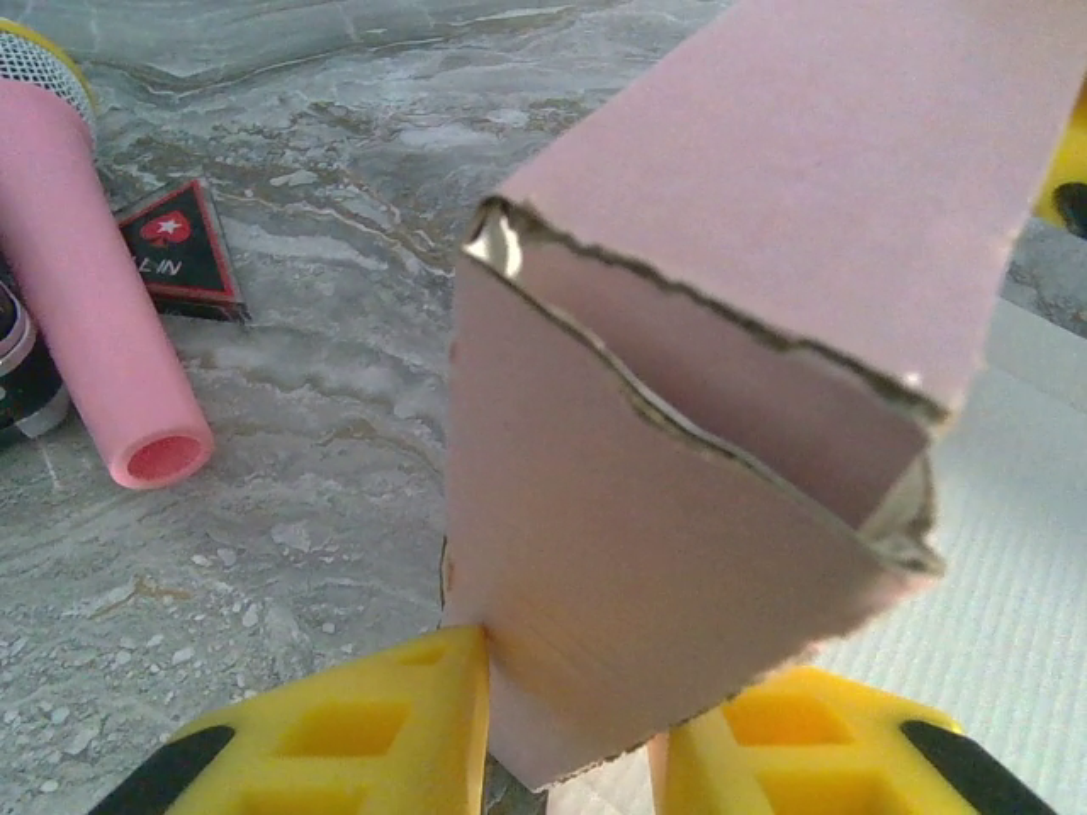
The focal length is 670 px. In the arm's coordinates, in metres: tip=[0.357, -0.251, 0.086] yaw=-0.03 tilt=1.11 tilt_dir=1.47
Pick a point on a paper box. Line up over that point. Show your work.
Paper box: pixel (680, 511)
Going straight down, the gripper lands at: (561, 659)
Gap right in the image ~ 0.002 m
Gap up in the image ~ -0.006 m (measured in the arm's xy plane; from this camera angle, the point appears above the landing spot)
Image right, in the arm's axes = (cos(yaw), sin(yaw)) = (cos(-0.03), sin(-0.03)) = (1.000, -0.030)
Image up, in the arm's axes = (-sin(yaw), cos(yaw)) = (0.030, 1.000)
Move = gap right * image right + gap up * image up = 0.002 * (1.000, -0.030) + (-0.006) * (0.030, 1.000) = (0.002, -0.006) m
Target = tip + move = (0.357, -0.251) + (0.002, -0.006) = (0.359, -0.257) m
Distance to move = sqrt(0.002**2 + (-0.006)**2) = 0.006 m
Already lined up (within 0.02 m)? 0.006 < 0.02, so yes
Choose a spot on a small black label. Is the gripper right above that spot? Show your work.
Small black label: pixel (172, 247)
Going straight down, the gripper lands at: (561, 659)
Gap right in the image ~ -0.115 m
Gap up in the image ~ 0.138 m
Image right, in the arm's axes = (cos(yaw), sin(yaw)) = (cos(-0.03), sin(-0.03)) = (1.000, -0.030)
Image up, in the arm's axes = (-sin(yaw), cos(yaw)) = (0.030, 1.000)
Move = gap right * image right + gap up * image up = -0.115 * (1.000, -0.030) + 0.138 * (0.030, 1.000) = (-0.111, 0.141) m
Target = tip + move = (0.357, -0.251) + (-0.111, 0.141) = (0.246, -0.110) m
Distance to move = sqrt((-0.111)**2 + 0.141**2) = 0.179 m
Lined up (within 0.02 m)? 0.179 >= 0.02, so no
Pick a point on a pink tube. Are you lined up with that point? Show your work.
Pink tube: pixel (94, 289)
Going straight down, the gripper lands at: (561, 659)
Gap right in the image ~ -0.111 m
Gap up in the image ~ 0.093 m
Image right, in the arm's axes = (cos(yaw), sin(yaw)) = (cos(-0.03), sin(-0.03)) = (1.000, -0.030)
Image up, in the arm's axes = (-sin(yaw), cos(yaw)) = (0.030, 1.000)
Move = gap right * image right + gap up * image up = -0.111 * (1.000, -0.030) + 0.093 * (0.030, 1.000) = (-0.108, 0.096) m
Target = tip + move = (0.357, -0.251) + (-0.108, 0.096) = (0.249, -0.155) m
Distance to move = sqrt((-0.108)**2 + 0.096**2) = 0.144 m
Lined up (within 0.02 m)? 0.144 >= 0.02, so no
